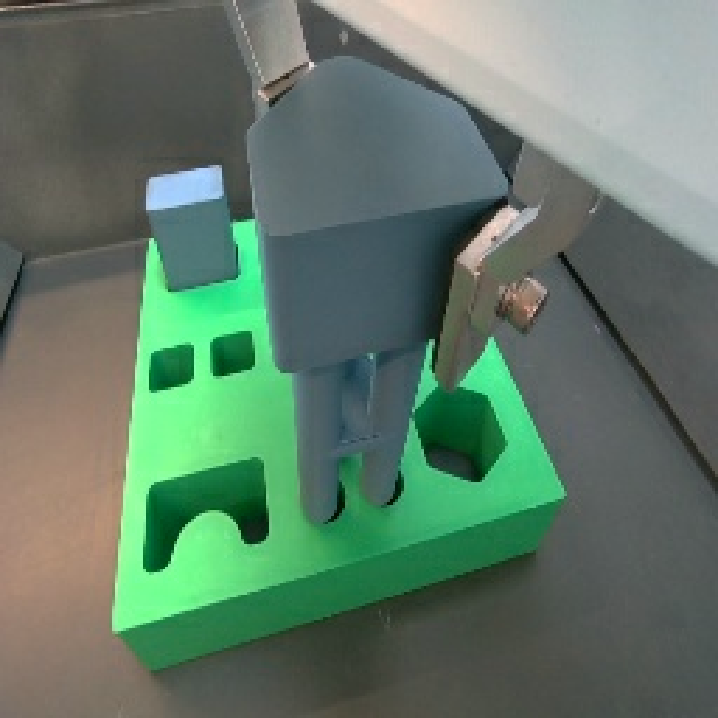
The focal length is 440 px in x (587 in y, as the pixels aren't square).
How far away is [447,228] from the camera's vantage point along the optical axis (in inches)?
4.81

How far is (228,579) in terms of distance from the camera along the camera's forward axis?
208mm

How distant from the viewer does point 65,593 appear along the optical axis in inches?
9.96

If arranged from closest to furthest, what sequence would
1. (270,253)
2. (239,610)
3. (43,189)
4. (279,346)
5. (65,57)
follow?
(270,253) < (279,346) < (239,610) < (65,57) < (43,189)

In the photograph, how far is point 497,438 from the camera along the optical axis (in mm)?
259

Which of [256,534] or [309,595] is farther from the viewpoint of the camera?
[256,534]

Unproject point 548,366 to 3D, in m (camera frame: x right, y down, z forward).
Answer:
(0.156, 0.004, 0.344)

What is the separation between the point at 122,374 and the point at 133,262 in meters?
0.11

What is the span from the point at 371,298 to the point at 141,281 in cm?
33.0

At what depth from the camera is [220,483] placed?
24.8cm

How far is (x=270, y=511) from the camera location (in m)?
0.23

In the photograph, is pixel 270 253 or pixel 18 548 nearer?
pixel 270 253

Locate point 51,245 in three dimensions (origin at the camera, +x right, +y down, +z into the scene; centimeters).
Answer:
(-28.2, -8.1, 40.9)

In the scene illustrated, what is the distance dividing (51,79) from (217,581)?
349mm

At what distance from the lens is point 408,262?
4.97 inches

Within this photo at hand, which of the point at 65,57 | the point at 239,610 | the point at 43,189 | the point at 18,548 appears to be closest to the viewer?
the point at 239,610

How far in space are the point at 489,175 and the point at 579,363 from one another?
0.27 metres

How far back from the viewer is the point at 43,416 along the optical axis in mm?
317

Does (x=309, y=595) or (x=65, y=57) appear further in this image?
(x=65, y=57)

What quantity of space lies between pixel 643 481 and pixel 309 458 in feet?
0.78

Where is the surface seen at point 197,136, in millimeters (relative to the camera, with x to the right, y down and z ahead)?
(-142, -155, 403)

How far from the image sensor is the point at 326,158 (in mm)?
125

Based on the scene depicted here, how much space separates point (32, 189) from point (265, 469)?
32.2 cm
